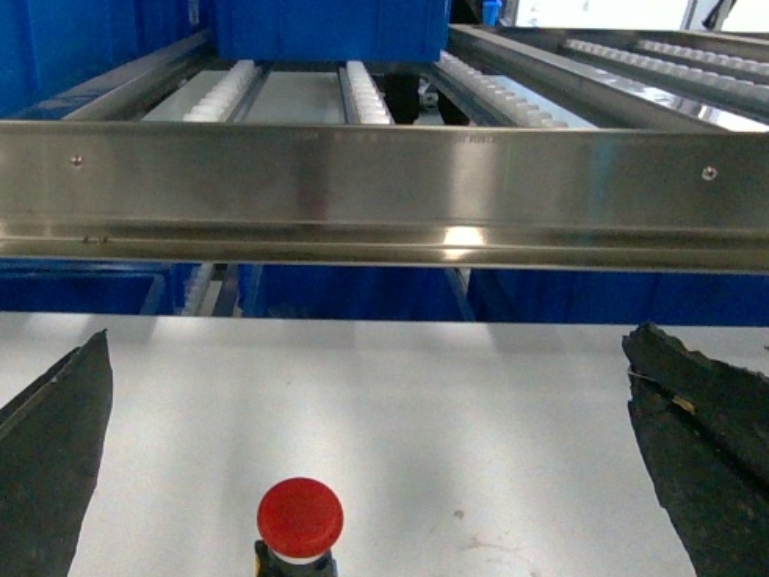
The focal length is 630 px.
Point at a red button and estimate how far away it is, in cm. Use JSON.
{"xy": [299, 518], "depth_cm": 27.9}
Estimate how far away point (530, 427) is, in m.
0.42
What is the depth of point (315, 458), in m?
0.40
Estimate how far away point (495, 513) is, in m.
0.36
